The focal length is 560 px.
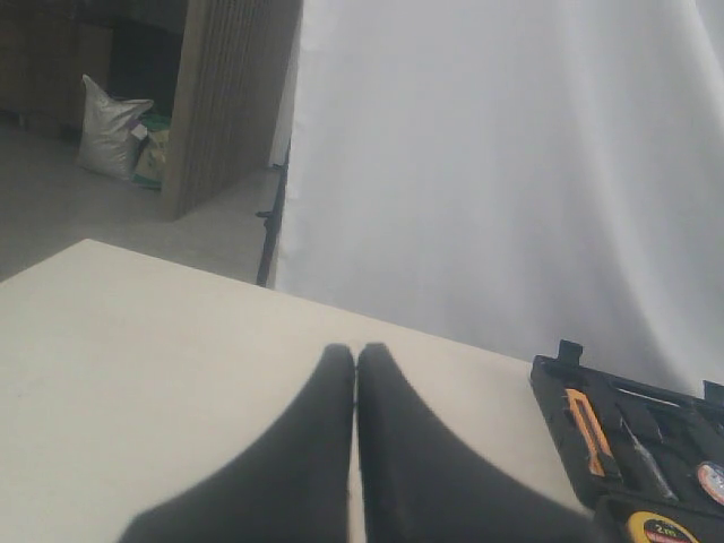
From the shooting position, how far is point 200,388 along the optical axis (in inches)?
18.79

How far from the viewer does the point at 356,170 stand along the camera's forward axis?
0.789 metres

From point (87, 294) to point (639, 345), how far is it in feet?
2.256

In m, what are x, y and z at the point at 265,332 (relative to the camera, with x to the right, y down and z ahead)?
(-0.099, 0.090, 0.584)

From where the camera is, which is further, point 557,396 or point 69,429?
point 557,396

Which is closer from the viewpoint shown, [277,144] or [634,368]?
[634,368]

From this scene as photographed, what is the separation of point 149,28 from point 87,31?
11.90 inches

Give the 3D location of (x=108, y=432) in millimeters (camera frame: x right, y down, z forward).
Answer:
(-183, 135, 409)

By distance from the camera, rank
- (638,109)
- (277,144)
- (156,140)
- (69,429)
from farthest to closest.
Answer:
(277,144) > (156,140) > (638,109) > (69,429)

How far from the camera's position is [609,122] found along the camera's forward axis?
69.7 cm

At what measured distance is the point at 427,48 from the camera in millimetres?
732

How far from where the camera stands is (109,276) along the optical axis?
607 mm

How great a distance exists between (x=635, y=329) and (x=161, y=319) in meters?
0.604

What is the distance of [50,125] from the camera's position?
295.5cm

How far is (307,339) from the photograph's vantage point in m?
0.589

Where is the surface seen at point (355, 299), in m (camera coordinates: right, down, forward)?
(-0.006, 0.082, 0.860)

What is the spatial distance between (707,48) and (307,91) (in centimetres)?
48.8

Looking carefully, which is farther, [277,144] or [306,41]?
[277,144]

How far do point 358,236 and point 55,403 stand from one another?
478 millimetres

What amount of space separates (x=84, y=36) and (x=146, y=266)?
260.8 centimetres

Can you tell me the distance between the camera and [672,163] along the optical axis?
689mm

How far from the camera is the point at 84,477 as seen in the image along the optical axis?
36.9 cm

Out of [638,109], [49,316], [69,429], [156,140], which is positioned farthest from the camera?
[156,140]
